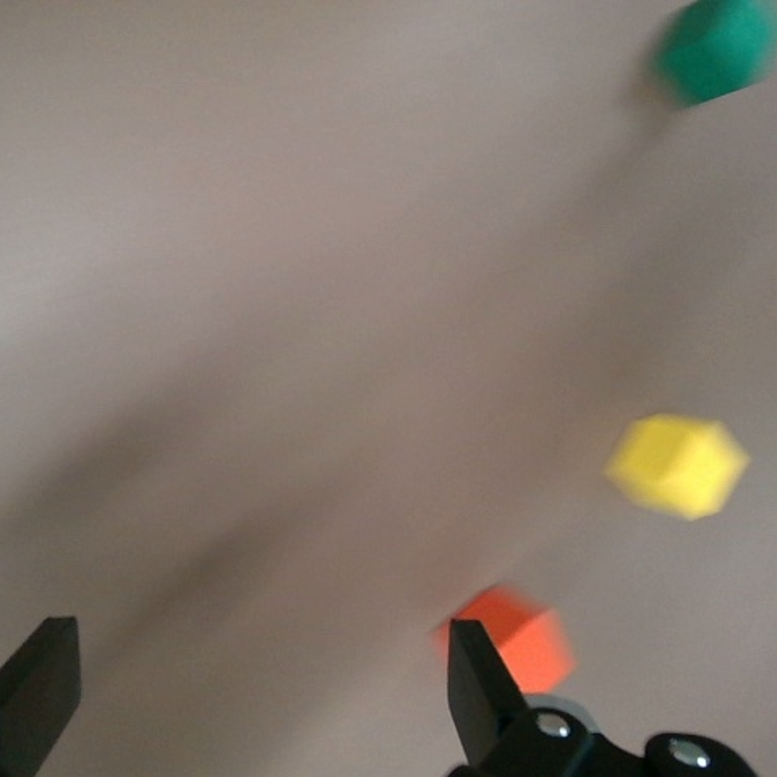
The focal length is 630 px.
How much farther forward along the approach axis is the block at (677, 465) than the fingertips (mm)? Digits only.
268
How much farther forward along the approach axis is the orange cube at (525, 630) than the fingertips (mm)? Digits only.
206
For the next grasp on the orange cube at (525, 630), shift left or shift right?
right
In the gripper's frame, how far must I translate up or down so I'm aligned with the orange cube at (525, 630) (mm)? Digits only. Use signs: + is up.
-98
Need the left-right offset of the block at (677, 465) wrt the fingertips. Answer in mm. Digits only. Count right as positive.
267
